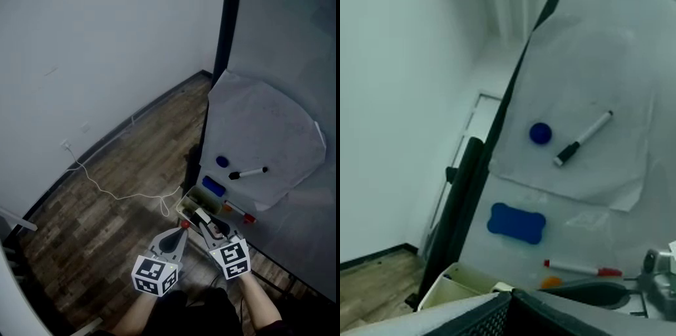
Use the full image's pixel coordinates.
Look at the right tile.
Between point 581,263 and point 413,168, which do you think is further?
point 413,168

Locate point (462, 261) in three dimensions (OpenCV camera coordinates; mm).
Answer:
(-63, 126, 232)

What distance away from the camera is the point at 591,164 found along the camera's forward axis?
245 mm

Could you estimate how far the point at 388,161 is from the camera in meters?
1.528

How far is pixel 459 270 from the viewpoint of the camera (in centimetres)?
22.5

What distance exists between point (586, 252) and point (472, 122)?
227.1 centimetres

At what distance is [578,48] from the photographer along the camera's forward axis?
0.275 meters

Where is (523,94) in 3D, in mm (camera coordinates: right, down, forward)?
(22, -106, 269)

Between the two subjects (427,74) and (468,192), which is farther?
(427,74)

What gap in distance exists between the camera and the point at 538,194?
242 millimetres

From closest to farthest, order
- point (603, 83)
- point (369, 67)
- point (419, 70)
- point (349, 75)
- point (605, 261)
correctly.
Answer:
1. point (605, 261)
2. point (603, 83)
3. point (349, 75)
4. point (369, 67)
5. point (419, 70)

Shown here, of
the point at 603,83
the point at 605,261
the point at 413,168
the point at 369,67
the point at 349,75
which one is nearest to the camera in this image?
the point at 605,261

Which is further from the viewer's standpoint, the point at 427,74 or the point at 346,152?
the point at 427,74

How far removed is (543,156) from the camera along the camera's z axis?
0.823 feet

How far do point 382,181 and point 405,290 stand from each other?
105.5 cm

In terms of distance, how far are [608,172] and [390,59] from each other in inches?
67.20

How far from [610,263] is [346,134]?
1594 mm

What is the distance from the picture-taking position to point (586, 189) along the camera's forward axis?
0.236 m

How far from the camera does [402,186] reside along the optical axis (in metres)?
1.753

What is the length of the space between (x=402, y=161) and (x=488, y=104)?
1260mm

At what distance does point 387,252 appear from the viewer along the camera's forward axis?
170.3 centimetres

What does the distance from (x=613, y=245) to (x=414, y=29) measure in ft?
6.446

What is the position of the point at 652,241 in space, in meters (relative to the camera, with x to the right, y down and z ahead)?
(0.206, 0.097, 0.217)
